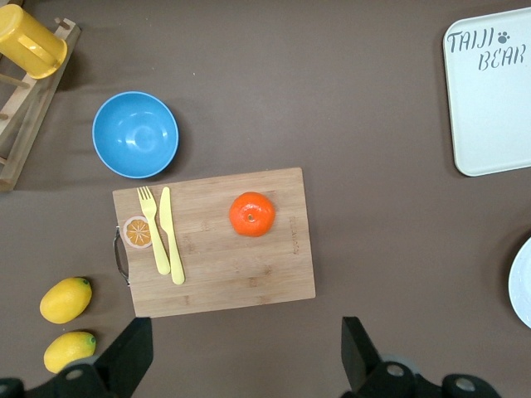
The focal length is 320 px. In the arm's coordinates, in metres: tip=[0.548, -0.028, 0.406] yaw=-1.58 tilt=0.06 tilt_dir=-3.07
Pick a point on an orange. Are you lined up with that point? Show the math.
Orange: pixel (251, 213)
Spot straight below the gripper: (260, 209)
Offset right in the picture ≈ -0.014 m
Offset up in the picture ≈ -0.006 m
Picture right, in the arm's axes = (cos(yaw), sin(yaw)) = (cos(-1.58), sin(-1.58)) = (-0.009, -1.000)
Picture up, in the arm's axes = (-sin(yaw), cos(yaw)) = (1.000, -0.009)
Move = offset right × picture right + offset up × picture up = -0.014 × (-0.009, -1.000) + (-0.006) × (1.000, -0.009) = (-0.006, 0.014) m
New position = tip + move = (0.548, -0.028) + (-0.006, 0.014) = (0.542, -0.014) m
Length of the move = √((-0.006)² + 0.014²) = 0.015 m
Lined up (within 0.02 m)? 0.015 < 0.02, so yes
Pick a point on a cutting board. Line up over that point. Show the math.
Cutting board: pixel (233, 269)
Spot straight below the gripper: (260, 209)
Offset right in the picture ≈ -0.052 m
Offset up in the picture ≈ -0.118 m
Picture right, in the arm's axes = (cos(yaw), sin(yaw)) = (cos(-1.58), sin(-1.58)) = (-0.009, -1.000)
Picture up, in the arm's axes = (-sin(yaw), cos(yaw)) = (1.000, -0.009)
Move = offset right × picture right + offset up × picture up = -0.052 × (-0.009, -1.000) + (-0.118) × (1.000, -0.009) = (-0.118, 0.053) m
New position = tip + move = (0.548, -0.028) + (-0.118, 0.053) = (0.430, 0.025) m
Length of the move = √((-0.118)² + 0.053²) = 0.129 m
Lined up before moving (within 0.02 m)? 0.129 ≥ 0.02, so no
